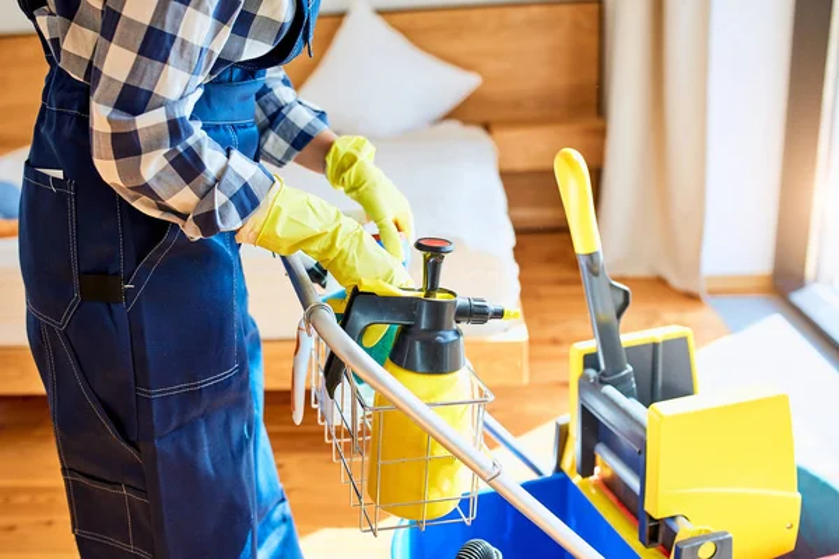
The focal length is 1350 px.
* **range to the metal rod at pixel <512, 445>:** 180 centimetres
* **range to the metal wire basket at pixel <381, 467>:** 141 centimetres
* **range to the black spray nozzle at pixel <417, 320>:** 136 centimetres
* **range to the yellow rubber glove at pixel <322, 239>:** 145 centimetres
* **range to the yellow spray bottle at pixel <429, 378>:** 138 centimetres
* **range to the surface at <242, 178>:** 142 centimetres
